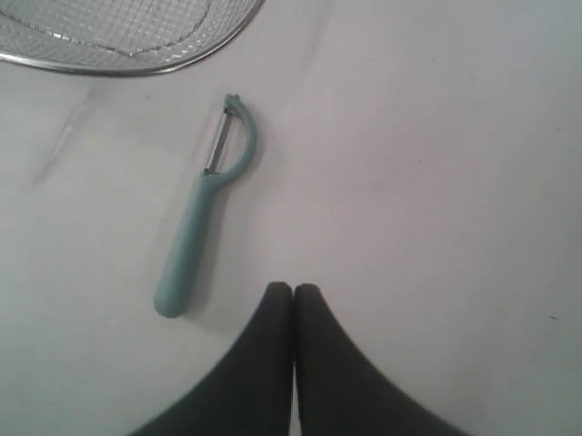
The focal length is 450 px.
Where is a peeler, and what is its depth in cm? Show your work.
Pixel: (186, 250)
Endpoints: (169, 317), (246, 108)
Apparent size = √((246 − 169)² + (317 − 108)²) = 223 px
True size ≈ 15.6 cm
Distance = focal length × true size ÷ apparent size = 450 × 15.6 ÷ 223 = 31.5 cm
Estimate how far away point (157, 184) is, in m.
0.323
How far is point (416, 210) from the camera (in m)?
0.337
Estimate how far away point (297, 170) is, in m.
0.334
